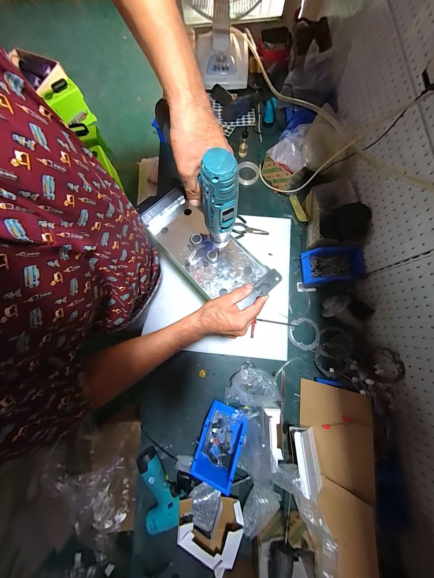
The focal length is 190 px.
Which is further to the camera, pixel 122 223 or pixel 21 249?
pixel 122 223

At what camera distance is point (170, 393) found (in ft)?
2.093

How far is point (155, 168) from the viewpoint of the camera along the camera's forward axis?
4.385 ft

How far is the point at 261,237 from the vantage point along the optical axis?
0.714 meters

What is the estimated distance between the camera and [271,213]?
74.3cm

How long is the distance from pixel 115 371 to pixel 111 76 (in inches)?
110.85

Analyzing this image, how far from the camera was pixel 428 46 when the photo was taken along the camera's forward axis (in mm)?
433

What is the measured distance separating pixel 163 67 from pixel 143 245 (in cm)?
25.7

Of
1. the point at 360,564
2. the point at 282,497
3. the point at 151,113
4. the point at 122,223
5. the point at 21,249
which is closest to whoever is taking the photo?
the point at 21,249

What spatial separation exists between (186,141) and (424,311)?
2.035 ft

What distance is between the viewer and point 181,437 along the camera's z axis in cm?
57.9

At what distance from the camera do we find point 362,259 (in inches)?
24.62

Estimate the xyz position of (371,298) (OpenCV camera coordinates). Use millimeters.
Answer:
(495, 30, 597)

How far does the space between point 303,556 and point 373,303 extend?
710mm

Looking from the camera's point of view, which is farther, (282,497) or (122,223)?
(282,497)

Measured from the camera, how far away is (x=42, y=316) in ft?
0.606

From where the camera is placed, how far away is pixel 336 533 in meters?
0.451

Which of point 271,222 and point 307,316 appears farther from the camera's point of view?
point 271,222

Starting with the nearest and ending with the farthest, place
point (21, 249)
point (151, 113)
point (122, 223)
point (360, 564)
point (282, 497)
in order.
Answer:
point (21, 249) → point (122, 223) → point (360, 564) → point (282, 497) → point (151, 113)

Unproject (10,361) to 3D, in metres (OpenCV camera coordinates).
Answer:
(-0.199, 0.070, 0.180)

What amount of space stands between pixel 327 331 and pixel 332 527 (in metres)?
0.485

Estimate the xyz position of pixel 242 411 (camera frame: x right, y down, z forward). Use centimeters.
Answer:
(7.5, 35.4, 54.0)

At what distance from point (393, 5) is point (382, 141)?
1.129 feet
